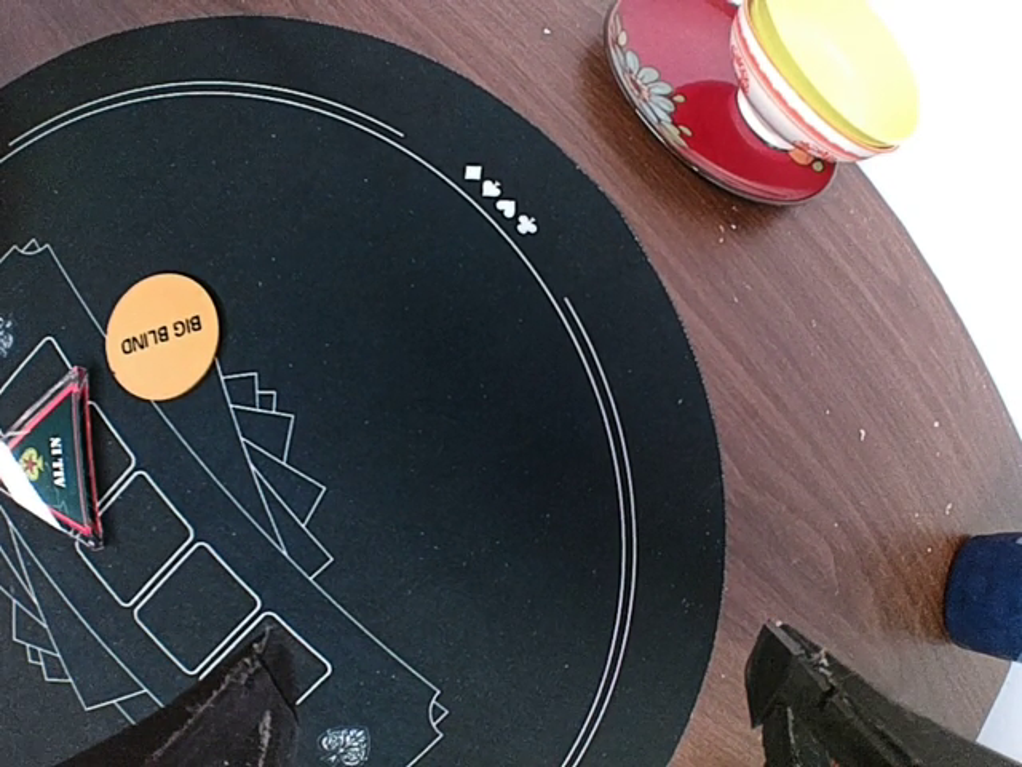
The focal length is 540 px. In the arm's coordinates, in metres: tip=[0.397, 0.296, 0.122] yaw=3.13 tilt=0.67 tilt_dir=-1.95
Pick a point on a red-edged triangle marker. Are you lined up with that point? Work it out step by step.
Red-edged triangle marker: at (51, 467)
Spot straight below the gripper: (450, 583)
Offset right in the picture ≈ -0.159 m
Offset up in the picture ≈ 0.036 m
Picture right, in the arm's axes = (cos(yaw), sin(yaw)) = (cos(3.13), sin(3.13)) = (-1.000, 0.012)
Picture up, in the arm's axes = (-sin(yaw), cos(yaw)) = (-0.012, -1.000)
Move = offset right · picture right + offset up · picture up = -0.159 · (-1.000, 0.012) + 0.036 · (-0.012, -1.000) = (0.159, -0.038) m
Goal = tip + move = (0.397, 0.296) + (0.159, -0.038) = (0.556, 0.258) m
Distance to move = √(0.159² + (-0.038)²) = 0.163 m
Lined up (within 0.02 m)? 0.163 ≥ 0.02, so no
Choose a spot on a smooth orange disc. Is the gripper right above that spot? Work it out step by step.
Smooth orange disc: at (165, 323)
Spot straight below the gripper: (450, 583)
Offset right in the picture ≈ -0.113 m
Offset up in the picture ≈ 0.093 m
Picture right, in the arm's axes = (cos(yaw), sin(yaw)) = (cos(3.13), sin(3.13)) = (-1.000, 0.012)
Picture up, in the arm's axes = (-sin(yaw), cos(yaw)) = (-0.012, -1.000)
Move = offset right · picture right + offset up · picture up = -0.113 · (-1.000, 0.012) + 0.093 · (-0.012, -1.000) = (0.112, -0.094) m
Goal = tip + move = (0.397, 0.296) + (0.112, -0.094) = (0.509, 0.202) m
Distance to move = √(0.112² + (-0.094)²) = 0.146 m
Lined up (within 0.02 m)? 0.146 ≥ 0.02, so no
